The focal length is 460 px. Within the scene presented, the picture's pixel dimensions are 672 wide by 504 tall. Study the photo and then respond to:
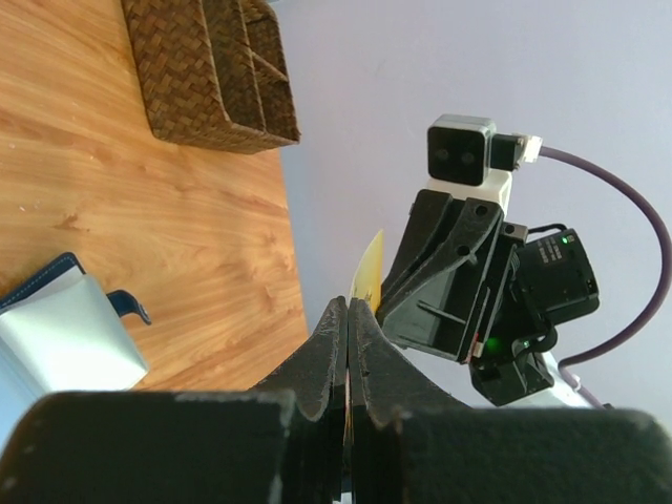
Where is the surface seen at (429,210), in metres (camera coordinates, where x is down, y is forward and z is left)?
(-0.027, 0.290, -0.060)

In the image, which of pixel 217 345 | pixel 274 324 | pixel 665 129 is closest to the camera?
pixel 217 345

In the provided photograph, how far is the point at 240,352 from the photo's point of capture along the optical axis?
549mm

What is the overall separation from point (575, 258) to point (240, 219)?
16.55 inches

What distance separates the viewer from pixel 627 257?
74.3 centimetres

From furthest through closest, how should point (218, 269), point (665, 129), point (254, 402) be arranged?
point (665, 129) > point (218, 269) > point (254, 402)

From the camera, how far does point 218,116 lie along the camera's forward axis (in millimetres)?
429

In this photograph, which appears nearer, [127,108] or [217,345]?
[127,108]

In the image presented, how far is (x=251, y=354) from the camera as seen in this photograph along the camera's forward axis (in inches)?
22.78

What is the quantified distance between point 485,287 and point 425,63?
2.123 feet

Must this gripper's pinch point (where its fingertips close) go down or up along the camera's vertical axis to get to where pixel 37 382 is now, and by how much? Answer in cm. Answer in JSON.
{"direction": "down", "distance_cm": 5.8}

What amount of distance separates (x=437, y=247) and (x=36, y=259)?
254 mm

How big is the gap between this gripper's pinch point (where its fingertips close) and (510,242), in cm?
17.4

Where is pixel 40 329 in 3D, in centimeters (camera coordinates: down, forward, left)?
(4.5, 26.8, 17.2)

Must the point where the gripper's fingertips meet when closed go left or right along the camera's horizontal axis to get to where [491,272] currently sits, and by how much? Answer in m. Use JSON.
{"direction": "right", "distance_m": 0.096}

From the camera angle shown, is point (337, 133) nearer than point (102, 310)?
No

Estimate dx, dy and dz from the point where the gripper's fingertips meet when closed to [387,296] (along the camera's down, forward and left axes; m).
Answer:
(0.004, 0.084, -0.023)

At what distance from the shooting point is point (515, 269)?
1.062 feet

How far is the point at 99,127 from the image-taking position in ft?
1.223

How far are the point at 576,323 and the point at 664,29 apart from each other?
50.8 cm

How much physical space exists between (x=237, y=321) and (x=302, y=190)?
0.363 metres

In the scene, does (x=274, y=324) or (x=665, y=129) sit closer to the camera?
(x=274, y=324)

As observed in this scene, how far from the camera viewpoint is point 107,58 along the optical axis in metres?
0.398

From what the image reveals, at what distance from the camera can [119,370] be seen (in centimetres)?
31.0

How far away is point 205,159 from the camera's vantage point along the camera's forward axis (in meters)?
0.543

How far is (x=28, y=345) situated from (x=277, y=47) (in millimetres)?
532

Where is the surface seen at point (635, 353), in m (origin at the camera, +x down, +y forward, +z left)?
(0.174, 0.751, -0.514)
